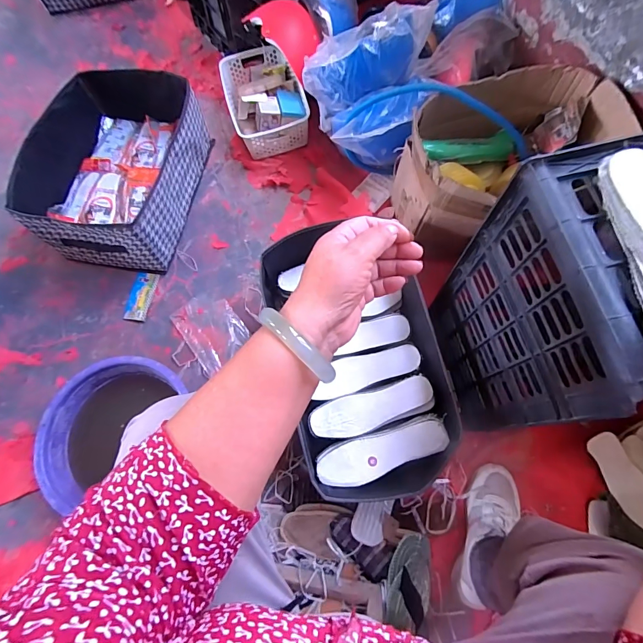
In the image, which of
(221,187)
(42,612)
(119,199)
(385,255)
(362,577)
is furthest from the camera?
(221,187)

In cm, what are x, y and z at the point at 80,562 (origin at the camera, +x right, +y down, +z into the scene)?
(-14.3, 14.3, 21.7)

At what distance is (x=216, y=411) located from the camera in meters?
0.253

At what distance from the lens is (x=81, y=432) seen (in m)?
0.741

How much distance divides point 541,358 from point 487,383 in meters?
0.190

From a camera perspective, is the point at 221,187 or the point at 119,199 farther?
the point at 221,187

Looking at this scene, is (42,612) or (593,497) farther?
(593,497)

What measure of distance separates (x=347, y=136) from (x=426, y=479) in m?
0.704

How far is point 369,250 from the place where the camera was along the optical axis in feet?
0.909

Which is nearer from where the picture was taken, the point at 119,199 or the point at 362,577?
the point at 362,577

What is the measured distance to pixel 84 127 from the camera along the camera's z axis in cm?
94.7

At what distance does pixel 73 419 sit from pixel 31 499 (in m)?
0.250

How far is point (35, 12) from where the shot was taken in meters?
1.256

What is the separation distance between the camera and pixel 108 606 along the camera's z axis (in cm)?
20.3

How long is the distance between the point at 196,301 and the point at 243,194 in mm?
322

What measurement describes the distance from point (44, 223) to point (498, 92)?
3.125 ft

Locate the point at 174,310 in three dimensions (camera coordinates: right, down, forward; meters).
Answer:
(-0.343, -0.026, 0.863)

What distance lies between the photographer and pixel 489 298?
0.564 meters

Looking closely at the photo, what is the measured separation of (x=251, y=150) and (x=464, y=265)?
0.664m

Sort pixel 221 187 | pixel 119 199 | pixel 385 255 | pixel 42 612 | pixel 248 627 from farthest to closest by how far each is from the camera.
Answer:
pixel 221 187, pixel 119 199, pixel 385 255, pixel 248 627, pixel 42 612

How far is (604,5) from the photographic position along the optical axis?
0.688 m

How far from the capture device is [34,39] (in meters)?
1.223

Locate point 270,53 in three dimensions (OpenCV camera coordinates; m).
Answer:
(-0.145, -0.765, 1.065)
